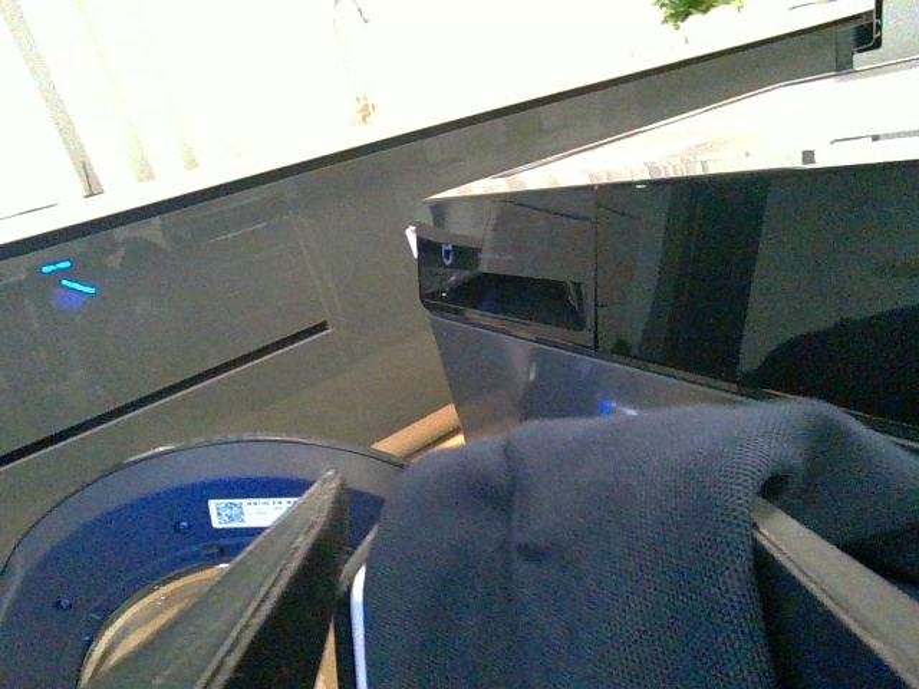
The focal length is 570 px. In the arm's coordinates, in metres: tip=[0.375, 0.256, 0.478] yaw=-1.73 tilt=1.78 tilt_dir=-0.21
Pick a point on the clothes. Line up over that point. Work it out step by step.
Clothes: at (616, 573)
Where the gripper would land: (516, 529)
Gap right in the image ≈ 0.014 m
Gap up in the image ≈ -0.018 m
Image right, in the arm's axes = (cos(yaw), sin(yaw)) = (cos(-1.73), sin(-1.73)) = (-0.159, -0.987)
Image up, in the arm's axes = (-sin(yaw), cos(yaw)) = (0.987, -0.159)
Move = gap right × image right + gap up × image up = 0.014 × (-0.159, -0.987) + (-0.018) × (0.987, -0.159) = (-0.020, -0.011) m
Goal = tip + move = (0.375, 0.256) + (-0.020, -0.011) = (0.355, 0.245) m
Distance to move = √((-0.020)² + (-0.011)²) = 0.023 m
Lined up before the move (within 0.02 m)? 0.023 ≥ 0.02, so no
